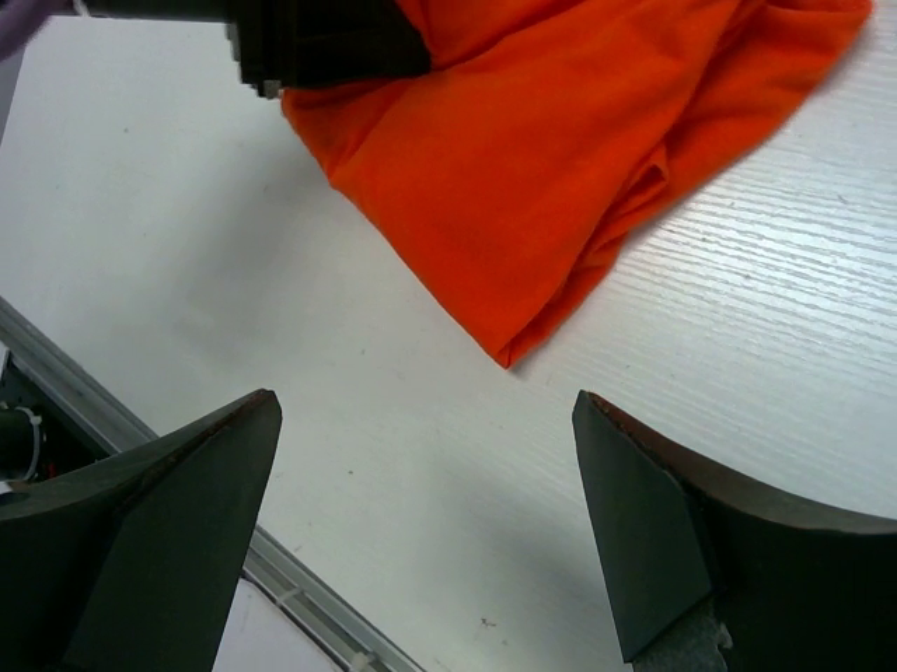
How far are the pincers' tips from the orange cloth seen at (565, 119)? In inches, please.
~5.9in

